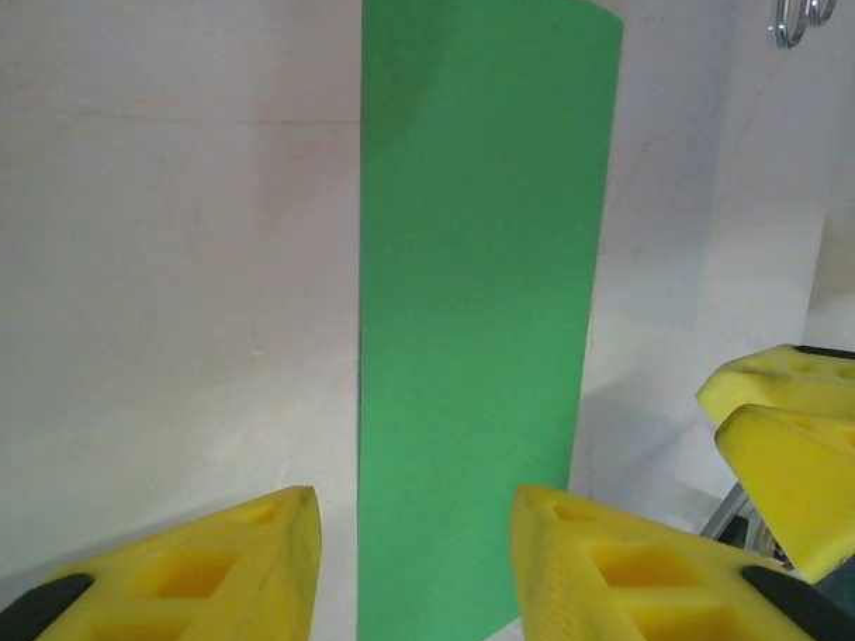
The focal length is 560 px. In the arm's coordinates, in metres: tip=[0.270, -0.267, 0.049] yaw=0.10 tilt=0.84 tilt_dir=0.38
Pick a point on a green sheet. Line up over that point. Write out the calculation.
Green sheet: pixel (491, 69)
Going straight down, the gripper lands at: (296, 449)
Offset right in the image ~ 0.061 m
Offset up in the image ~ 0.081 m
Image right, in the arm's axes = (cos(yaw), sin(yaw)) = (cos(0.10), sin(0.10)) = (0.995, 0.100)
Image up, in the arm's axes = (-sin(yaw), cos(yaw)) = (-0.100, 0.995)
Move = offset right * image right + offset up * image up = 0.061 * (0.995, 0.100) + 0.081 * (-0.100, 0.995) = (0.053, 0.087) m
Goal = tip + move = (0.270, -0.267) + (0.053, 0.087) = (0.323, -0.180) m
Length of the move = sqrt(0.053**2 + 0.087**2) = 0.102 m
Lined up before the move (within 0.02 m)? 0.102 >= 0.02, so no
